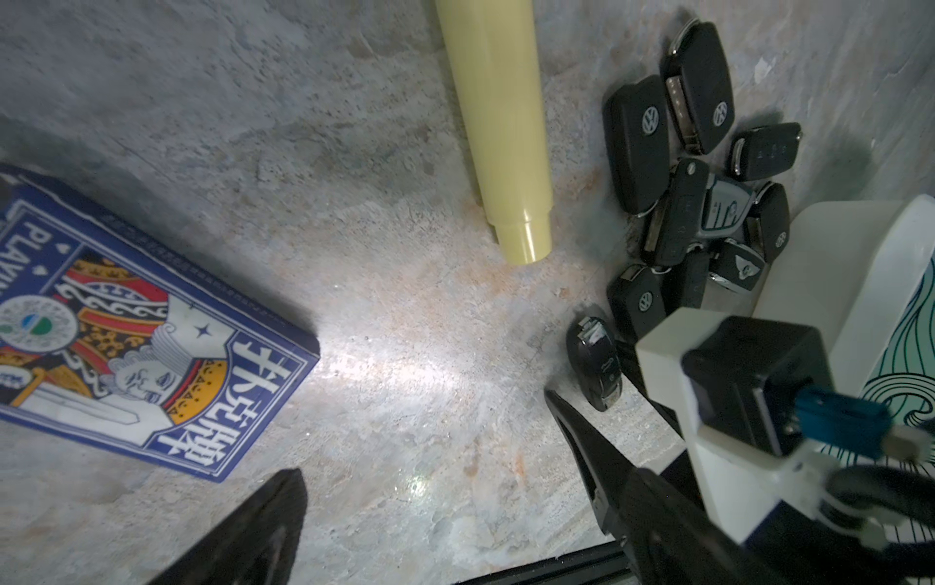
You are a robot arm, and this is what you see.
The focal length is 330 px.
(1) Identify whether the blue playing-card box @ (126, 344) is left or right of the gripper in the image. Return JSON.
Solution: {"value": "left"}
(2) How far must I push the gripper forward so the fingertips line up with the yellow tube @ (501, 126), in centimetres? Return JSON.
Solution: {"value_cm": 7.3}
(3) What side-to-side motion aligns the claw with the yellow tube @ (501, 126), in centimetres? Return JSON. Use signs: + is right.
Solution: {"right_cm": 1.5}
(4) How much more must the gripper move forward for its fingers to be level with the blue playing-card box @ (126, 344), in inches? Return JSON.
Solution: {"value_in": 0.8}
